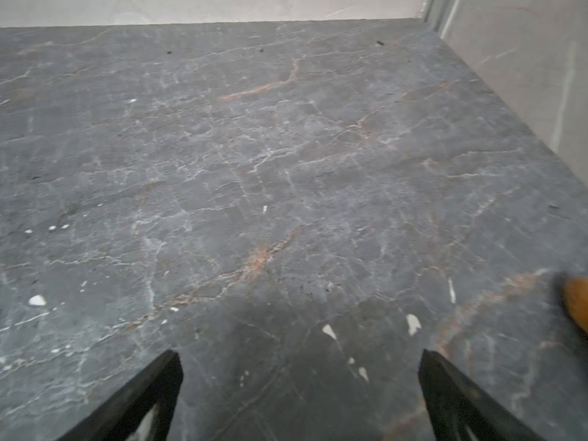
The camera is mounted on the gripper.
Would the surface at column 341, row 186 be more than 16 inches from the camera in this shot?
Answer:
no
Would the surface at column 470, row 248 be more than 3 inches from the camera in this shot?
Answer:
yes
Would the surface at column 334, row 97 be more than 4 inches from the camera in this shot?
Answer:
yes
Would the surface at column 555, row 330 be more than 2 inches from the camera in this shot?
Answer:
yes
